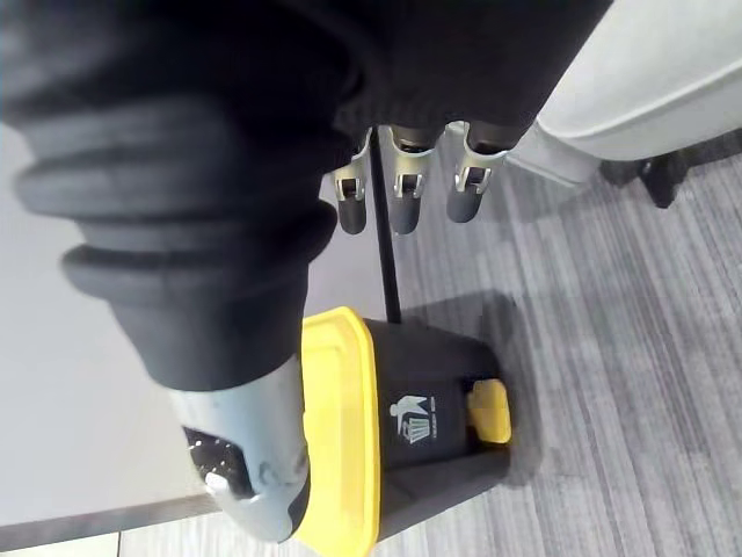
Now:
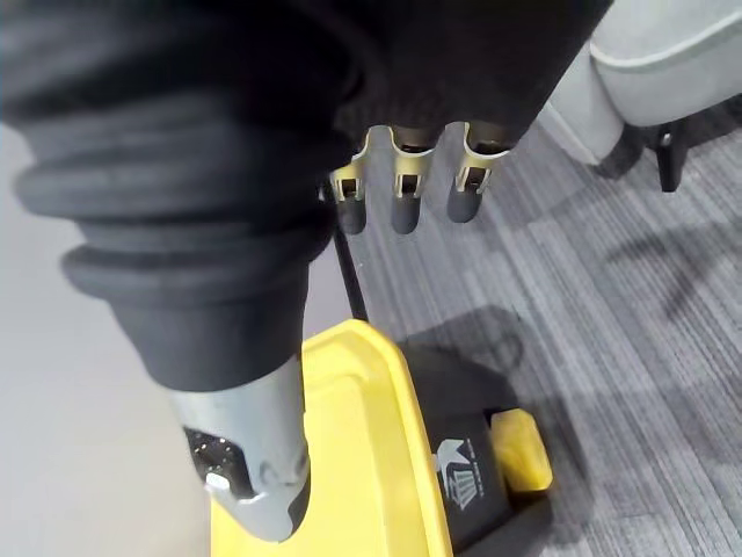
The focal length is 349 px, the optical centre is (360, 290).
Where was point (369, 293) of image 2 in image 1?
[400, 260]
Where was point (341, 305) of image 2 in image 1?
[373, 273]
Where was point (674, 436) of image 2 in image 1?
[611, 422]
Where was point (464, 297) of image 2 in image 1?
[474, 277]
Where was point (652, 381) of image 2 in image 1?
[606, 375]
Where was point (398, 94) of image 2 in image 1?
on the gripper
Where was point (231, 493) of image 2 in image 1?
on the gripper
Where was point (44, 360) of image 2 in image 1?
hidden
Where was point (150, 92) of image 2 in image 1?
on the gripper
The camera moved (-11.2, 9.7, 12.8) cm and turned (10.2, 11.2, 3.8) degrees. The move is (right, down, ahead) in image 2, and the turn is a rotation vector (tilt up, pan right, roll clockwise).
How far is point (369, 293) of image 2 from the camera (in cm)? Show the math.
Same point in image 1: (400, 260)
Lens distortion: small
Without the rotation = (400, 260) rotated by (-10.2, -11.2, -3.8) degrees = (331, 322)
Disparity in x = 331 - 369 = -38 px
Pixels from centre = 331 - 360 = -29 px
Depth = (focal length * move right - pixels from centre * move ahead) / disparity = (349 * (-11.2) - (-29) * 12.8) / (-38) = (-3908.8 - (-371.2)) / (-38) = -3537.6 / (-38) = 93.1 cm
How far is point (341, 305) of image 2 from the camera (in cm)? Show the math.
Same point in image 1: (373, 273)
Lens distortion: small
Without the rotation = (373, 273) rotated by (-10.2, -11.2, -3.8) degrees = (305, 337)
Disparity in x = 305 - 341 = -36 px
Pixels from centre = 305 - 360 = -55 px
Depth = (focal length * move right - pixels from centre * move ahead) / disparity = (349 * (-11.2) - (-55) * 12.8) / (-36) = (-3908.8 - (-704)) / (-36) = -3204.8 / (-36) = 89.0 cm
